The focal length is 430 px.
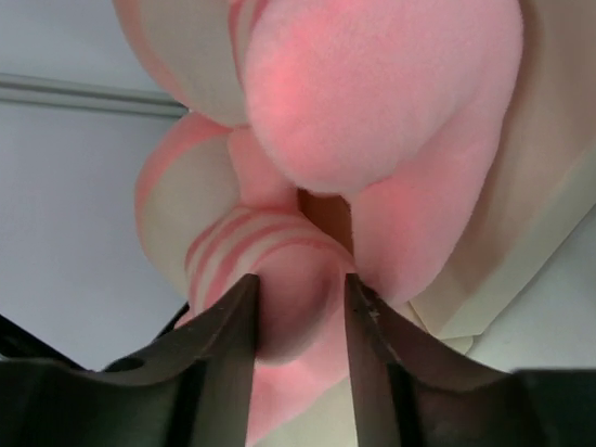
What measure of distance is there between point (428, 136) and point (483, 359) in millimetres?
101

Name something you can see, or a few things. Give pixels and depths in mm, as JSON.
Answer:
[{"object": "pink plush", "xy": [378, 91], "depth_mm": 90}, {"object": "beige board", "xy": [584, 113], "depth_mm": 102}]

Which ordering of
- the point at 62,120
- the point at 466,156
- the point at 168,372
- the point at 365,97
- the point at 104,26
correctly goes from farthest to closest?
the point at 62,120 > the point at 104,26 > the point at 466,156 > the point at 365,97 > the point at 168,372

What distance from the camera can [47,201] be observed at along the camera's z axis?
574 mm

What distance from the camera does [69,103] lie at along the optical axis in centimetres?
60.6

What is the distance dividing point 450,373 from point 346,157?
0.155ft

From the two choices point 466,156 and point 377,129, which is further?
point 466,156

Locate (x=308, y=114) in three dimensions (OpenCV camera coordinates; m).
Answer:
(0.002, -0.022, 0.087)

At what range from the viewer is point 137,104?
25.30 inches

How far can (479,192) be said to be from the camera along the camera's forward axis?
125mm

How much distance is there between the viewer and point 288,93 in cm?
8.6

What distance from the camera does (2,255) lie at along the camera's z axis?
53.9cm

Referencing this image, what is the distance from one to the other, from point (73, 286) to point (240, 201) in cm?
47.8

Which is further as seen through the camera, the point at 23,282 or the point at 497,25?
the point at 23,282

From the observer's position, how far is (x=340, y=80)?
0.286 ft

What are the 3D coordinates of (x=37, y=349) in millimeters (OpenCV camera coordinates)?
(-220, 106, 362)

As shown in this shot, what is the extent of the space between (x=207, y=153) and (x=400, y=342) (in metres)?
0.129

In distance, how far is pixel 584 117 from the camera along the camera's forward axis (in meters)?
0.102
